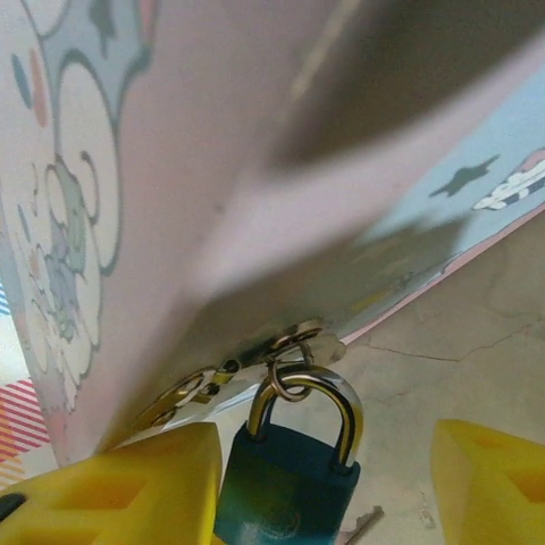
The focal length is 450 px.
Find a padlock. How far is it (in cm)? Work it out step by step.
Position in the image: (288, 487)
Endpoints: (233, 445), (357, 475)
Span in pixels = √((357 - 233)² + (475 - 445)²) = 128 px
True span ≈ 2.6 cm
Distance from the camera = focal length · true span / span in pixels = 450 · 2.6 / 128 = 9.1 cm
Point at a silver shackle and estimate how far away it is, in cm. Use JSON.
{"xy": [313, 377], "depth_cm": 8.4}
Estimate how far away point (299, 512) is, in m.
0.087
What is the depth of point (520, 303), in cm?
9.5
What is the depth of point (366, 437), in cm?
14.5
